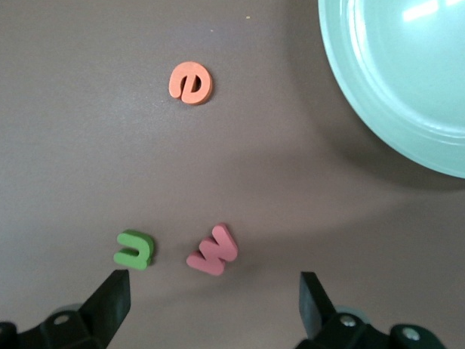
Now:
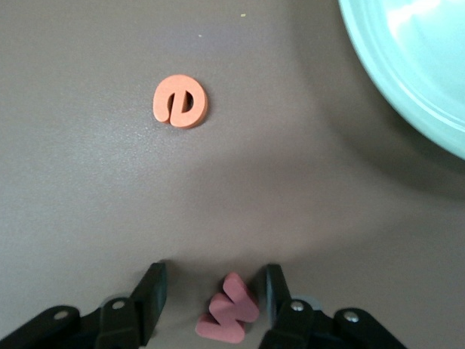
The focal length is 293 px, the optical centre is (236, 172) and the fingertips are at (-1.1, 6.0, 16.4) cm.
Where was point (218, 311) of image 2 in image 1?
[206, 250]
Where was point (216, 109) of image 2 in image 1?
[218, 92]
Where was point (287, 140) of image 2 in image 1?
[272, 123]
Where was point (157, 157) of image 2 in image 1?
[168, 125]
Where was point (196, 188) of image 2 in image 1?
[197, 153]
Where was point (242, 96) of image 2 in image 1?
[240, 83]
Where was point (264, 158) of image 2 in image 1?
[253, 135]
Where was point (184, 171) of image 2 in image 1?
[188, 139]
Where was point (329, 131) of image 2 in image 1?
[306, 119]
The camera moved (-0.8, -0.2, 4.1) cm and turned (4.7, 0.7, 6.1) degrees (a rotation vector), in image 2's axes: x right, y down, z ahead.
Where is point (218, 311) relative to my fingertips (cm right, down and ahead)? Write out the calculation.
In image 1: (206, 250)
Lens distortion: small
Without the rotation = (206, 250) rotated by (-4.7, -0.7, -6.1) degrees = (212, 279)
Parallax in y = 279 - 311 = -32 px
Pixels from centre = 279 - 172 = 107 px
Depth = (focal length * move down - pixels from centre * move ahead) / parallax = (293 * (-0.2) - 107 * 4.1) / (-32) = (-58.6 - 438.7) / (-32) = -497.3 / (-32) = 15.5 cm
Right of the camera = (x - centre x) * depth / focal length = (218 - 236) * 15.5 / 293 = -1.0 cm
Down from the camera = (y - centre y) * depth / focal length = (311 - 172) * 15.5 / 293 = 7.4 cm
Offset = (right, down, depth) - fingertips = (-1.0, 7.4, 15.5) - (-1.1, 6.0, 16.4) = (0.1, 1.4, -0.9) cm
Would closing now pinch that exact spot? maybe
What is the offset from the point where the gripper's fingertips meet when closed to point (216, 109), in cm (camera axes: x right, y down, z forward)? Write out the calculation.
In image 1: (218, 92)
Lens distortion: small
Without the rotation = (218, 92) rotated by (-4.7, -0.7, -6.1) degrees = (208, 120)
Parallax in y = 120 - 109 = 11 px
Pixels from centre = 120 - 172 = -52 px
Depth = (focal length * move down - pixels from centre * move ahead) / parallax = (293 * (-0.2) - (-52) * 4.1) / 11 = (-58.6 - (-213.2)) / 11 = 154.6 / 11 = 14.1 cm
Right of the camera = (x - centre x) * depth / focal length = (216 - 236) * 14.1 / 293 = -1.0 cm
Down from the camera = (y - centre y) * depth / focal length = (109 - 172) * 14.1 / 293 = -3.0 cm
Offset = (right, down, depth) - fingertips = (-1.0, -3.0, 14.1) - (-1.1, 6.0, 16.4) = (0.1, -9.0, -2.3) cm
Would closing now pinch that exact spot? no
